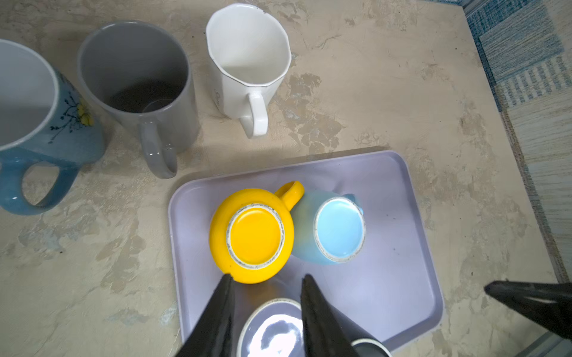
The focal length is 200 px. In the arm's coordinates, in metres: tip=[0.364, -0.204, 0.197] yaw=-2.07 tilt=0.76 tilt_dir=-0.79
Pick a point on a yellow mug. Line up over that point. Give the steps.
Yellow mug: pixel (255, 236)
Spot straight below the gripper: (247, 261)
Gap right in the picture ≈ 0.006 m
Gap up in the picture ≈ 0.019 m
Picture right, in the arm's axes = (cos(yaw), sin(yaw)) = (cos(-2.07), sin(-2.07)) = (-0.479, -0.878)
Picture up, in the arm's axes = (-sin(yaw), cos(yaw)) = (0.878, -0.479)
Move = gap right × picture right + gap up × picture up = 0.006 × (-0.479, -0.878) + 0.019 × (0.878, -0.479) = (0.014, -0.014) m
Goal = tip + move = (0.364, -0.204) + (0.014, -0.014) = (0.378, -0.218) m
Distance to move = √(0.014² + (-0.014)²) = 0.01980 m
Lined up before the move (within 0.02 m)? 0.01980 < 0.02, so yes
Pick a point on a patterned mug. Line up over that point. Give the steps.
Patterned mug: pixel (46, 123)
Spot straight below the gripper: (247, 261)
Gap right in the picture ≈ -0.153 m
Gap up in the picture ≈ 0.095 m
Picture right, in the arm's axes = (cos(yaw), sin(yaw)) = (cos(-2.07), sin(-2.07)) = (-0.479, -0.878)
Picture up, in the arm's axes = (-sin(yaw), cos(yaw)) = (0.878, -0.479)
Move = gap right × picture right + gap up × picture up = -0.153 × (-0.479, -0.878) + 0.095 × (0.878, -0.479) = (0.157, 0.089) m
Goal = tip + move = (0.364, -0.204) + (0.157, 0.089) = (0.521, -0.115) m
Distance to move = √(0.157² + 0.089²) = 0.180 m
Lined up before the move (within 0.02 m)? 0.180 ≥ 0.02, so no
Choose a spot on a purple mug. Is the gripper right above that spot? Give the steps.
Purple mug: pixel (275, 333)
Spot straight below the gripper: (247, 261)
Gap right in the picture ≈ 0.029 m
Gap up in the picture ≈ -0.060 m
Picture right, in the arm's axes = (cos(yaw), sin(yaw)) = (cos(-2.07), sin(-2.07)) = (-0.479, -0.878)
Picture up, in the arm's axes = (-sin(yaw), cos(yaw)) = (0.878, -0.479)
Move = gap right × picture right + gap up × picture up = 0.029 × (-0.479, -0.878) + (-0.060) × (0.878, -0.479) = (-0.067, 0.003) m
Goal = tip + move = (0.364, -0.204) + (-0.067, 0.003) = (0.297, -0.201) m
Distance to move = √((-0.067)² + 0.003²) = 0.067 m
Lined up (within 0.02 m)? 0.067 ≥ 0.02, so no
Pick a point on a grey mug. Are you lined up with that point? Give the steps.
Grey mug: pixel (136, 71)
Spot straight below the gripper: (247, 261)
Gap right in the picture ≈ -0.117 m
Gap up in the picture ≈ 0.173 m
Picture right, in the arm's axes = (cos(yaw), sin(yaw)) = (cos(-2.07), sin(-2.07)) = (-0.479, -0.878)
Picture up, in the arm's axes = (-sin(yaw), cos(yaw)) = (0.878, -0.479)
Move = gap right × picture right + gap up × picture up = -0.117 × (-0.479, -0.878) + 0.173 × (0.878, -0.479) = (0.208, 0.020) m
Goal = tip + move = (0.364, -0.204) + (0.208, 0.020) = (0.572, -0.184) m
Distance to move = √(0.208² + 0.020²) = 0.209 m
Lined up (within 0.02 m)? 0.209 ≥ 0.02, so no
